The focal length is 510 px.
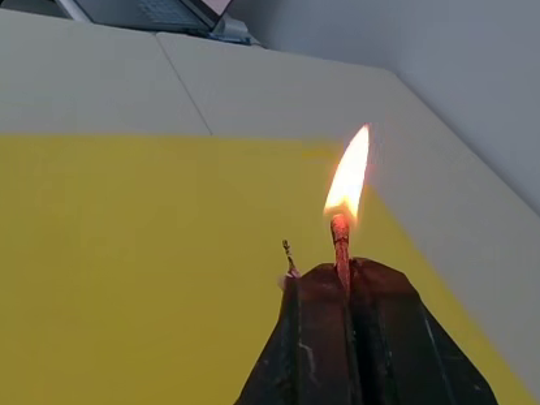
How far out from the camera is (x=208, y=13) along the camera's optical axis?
1057mm

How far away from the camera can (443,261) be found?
1.426 feet

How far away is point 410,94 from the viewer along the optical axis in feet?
2.426

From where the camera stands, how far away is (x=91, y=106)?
429 mm

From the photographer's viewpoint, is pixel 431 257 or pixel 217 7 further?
pixel 217 7

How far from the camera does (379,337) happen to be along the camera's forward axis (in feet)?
0.232

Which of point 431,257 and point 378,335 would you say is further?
point 431,257

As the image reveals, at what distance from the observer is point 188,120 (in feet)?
1.520

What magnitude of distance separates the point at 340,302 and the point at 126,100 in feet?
1.357

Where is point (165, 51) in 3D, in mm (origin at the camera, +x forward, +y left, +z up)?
(556, 111, 160)

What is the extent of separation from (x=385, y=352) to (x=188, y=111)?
1.411 ft

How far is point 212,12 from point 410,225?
2.494 feet

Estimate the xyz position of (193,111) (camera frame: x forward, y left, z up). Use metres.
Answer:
(0.479, 0.071, 0.083)

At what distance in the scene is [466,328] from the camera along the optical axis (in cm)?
35.9

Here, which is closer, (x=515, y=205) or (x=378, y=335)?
(x=378, y=335)

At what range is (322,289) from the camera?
8.0 cm

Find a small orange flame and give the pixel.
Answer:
(349, 172)

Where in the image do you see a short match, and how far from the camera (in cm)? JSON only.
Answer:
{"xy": [341, 255], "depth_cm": 9.4}
